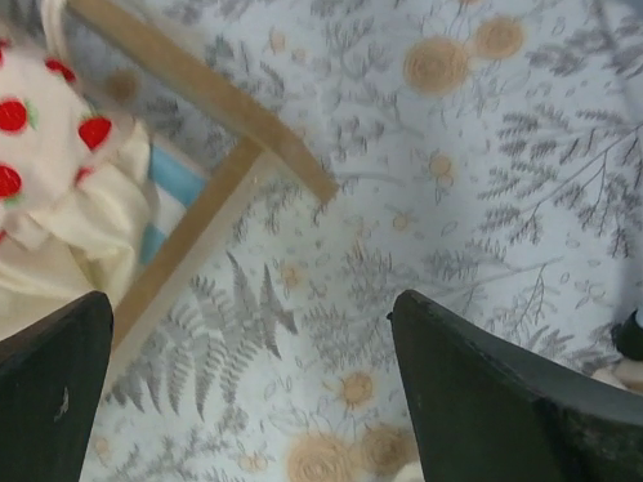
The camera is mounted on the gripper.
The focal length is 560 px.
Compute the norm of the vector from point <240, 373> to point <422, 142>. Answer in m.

approx. 0.189 m

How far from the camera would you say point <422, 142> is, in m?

approx. 0.361 m

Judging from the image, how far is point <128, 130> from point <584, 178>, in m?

approx. 0.261 m

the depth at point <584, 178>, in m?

approx. 0.344 m

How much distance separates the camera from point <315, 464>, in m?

approx. 0.350 m

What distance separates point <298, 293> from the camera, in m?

approx. 0.363 m

